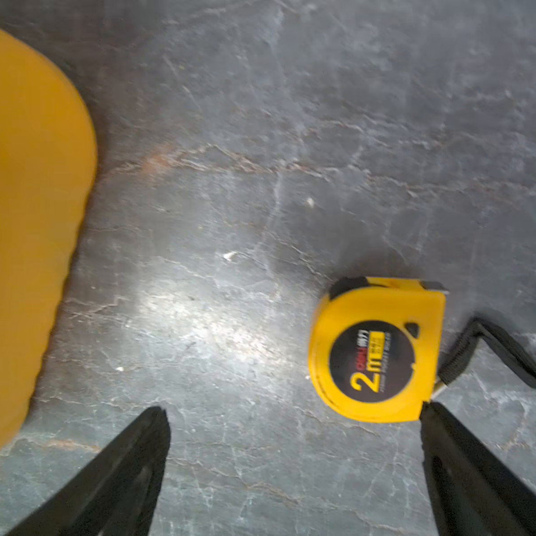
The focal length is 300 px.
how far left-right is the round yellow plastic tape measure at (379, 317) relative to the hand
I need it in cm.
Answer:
That's 3.5 centimetres right.
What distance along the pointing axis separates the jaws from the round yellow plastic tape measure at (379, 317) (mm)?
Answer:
37 millimetres in the pointing direction.
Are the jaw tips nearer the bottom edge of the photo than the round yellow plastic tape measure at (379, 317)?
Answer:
Yes.
